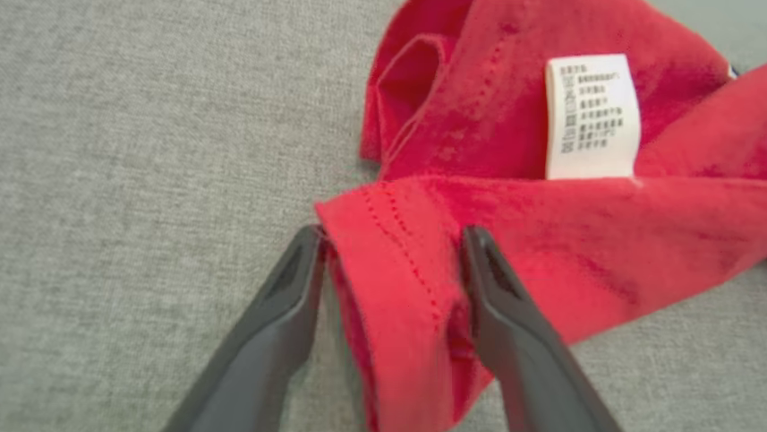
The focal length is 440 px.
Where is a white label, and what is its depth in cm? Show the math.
Location: (592, 103)
Endpoints: (593, 56), (593, 177)
Apparent span = 177 − 56 = 121 px
Actual span ≈ 3.0 cm
Depth = focal length × actual span / apparent span = 440 × 3.0 / 121 = 10.9 cm
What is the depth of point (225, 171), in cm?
11.4
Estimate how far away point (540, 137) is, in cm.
11.2
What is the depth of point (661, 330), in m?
0.13
